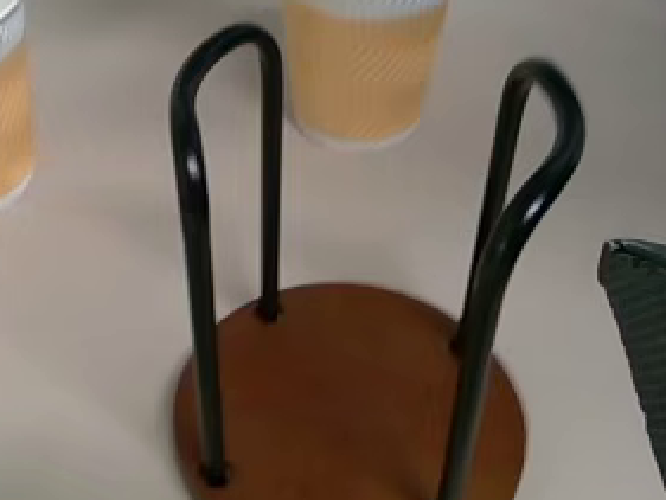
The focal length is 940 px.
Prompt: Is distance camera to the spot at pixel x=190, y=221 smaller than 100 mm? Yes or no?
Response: no

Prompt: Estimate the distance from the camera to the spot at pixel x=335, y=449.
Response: Estimated at 283 mm.

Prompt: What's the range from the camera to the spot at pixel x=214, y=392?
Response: Maybe 254 mm.

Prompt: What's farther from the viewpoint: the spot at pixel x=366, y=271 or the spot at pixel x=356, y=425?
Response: The farther one is the spot at pixel x=366, y=271.

